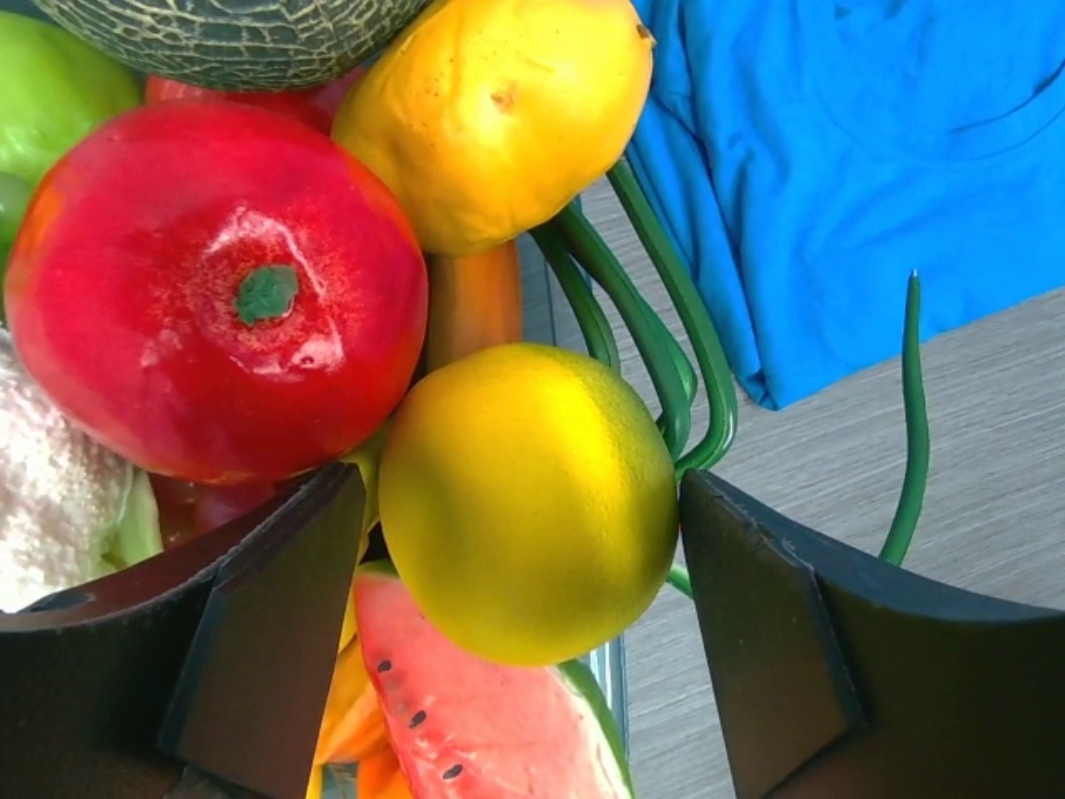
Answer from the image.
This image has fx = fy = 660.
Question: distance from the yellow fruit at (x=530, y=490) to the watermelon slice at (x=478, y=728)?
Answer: about 8.6 cm

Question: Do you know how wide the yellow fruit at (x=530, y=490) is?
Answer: about 6.6 cm

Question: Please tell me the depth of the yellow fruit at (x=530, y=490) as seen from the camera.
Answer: about 12.4 cm

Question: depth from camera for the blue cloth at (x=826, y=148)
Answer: about 28.7 cm

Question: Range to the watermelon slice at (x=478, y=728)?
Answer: about 17.3 cm

